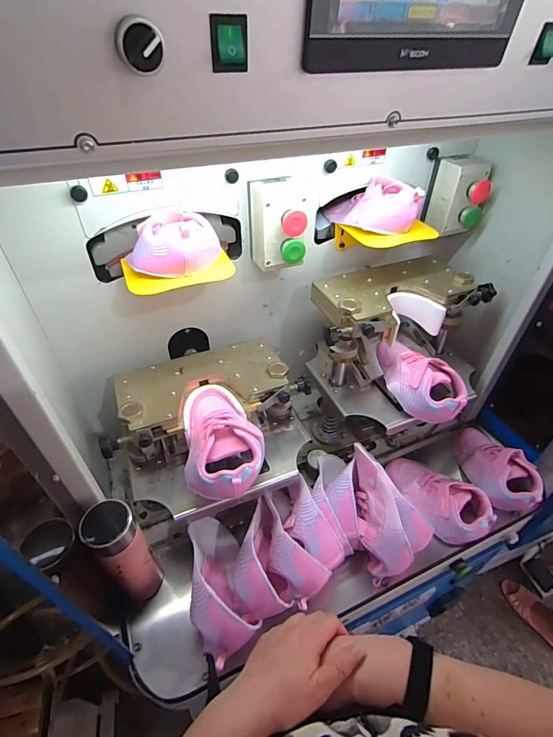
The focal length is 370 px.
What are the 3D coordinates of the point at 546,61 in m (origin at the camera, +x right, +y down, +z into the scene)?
(0.267, -0.304, 0.369)

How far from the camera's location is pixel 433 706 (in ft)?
1.141

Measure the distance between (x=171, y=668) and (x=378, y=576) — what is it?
0.345 m

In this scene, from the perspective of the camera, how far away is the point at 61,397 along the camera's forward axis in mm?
594

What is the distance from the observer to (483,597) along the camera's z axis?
1353mm

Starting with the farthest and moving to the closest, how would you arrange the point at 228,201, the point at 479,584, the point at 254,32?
1. the point at 479,584
2. the point at 228,201
3. the point at 254,32

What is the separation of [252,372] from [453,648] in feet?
4.128

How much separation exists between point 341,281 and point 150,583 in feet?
1.986

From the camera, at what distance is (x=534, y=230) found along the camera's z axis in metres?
0.654

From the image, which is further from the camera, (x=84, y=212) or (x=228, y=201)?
(x=228, y=201)

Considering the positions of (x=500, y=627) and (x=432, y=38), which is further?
(x=500, y=627)

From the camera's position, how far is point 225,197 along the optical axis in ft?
1.900

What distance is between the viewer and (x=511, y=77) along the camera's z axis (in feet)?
1.208

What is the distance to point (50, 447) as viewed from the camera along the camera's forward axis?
1.418 ft

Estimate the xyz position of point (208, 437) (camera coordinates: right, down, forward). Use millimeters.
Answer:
(-99, 99, 540)

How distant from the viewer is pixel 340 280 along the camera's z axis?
70.0cm

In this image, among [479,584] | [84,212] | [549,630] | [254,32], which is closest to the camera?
[254,32]

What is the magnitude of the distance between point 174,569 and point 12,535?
0.878 feet

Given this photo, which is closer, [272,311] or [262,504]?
[262,504]

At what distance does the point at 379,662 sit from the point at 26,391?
447mm

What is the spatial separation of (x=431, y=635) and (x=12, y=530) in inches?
52.47

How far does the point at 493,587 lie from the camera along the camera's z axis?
1.371 metres

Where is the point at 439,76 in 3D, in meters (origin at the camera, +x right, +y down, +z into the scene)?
(0.147, -0.263, 0.337)
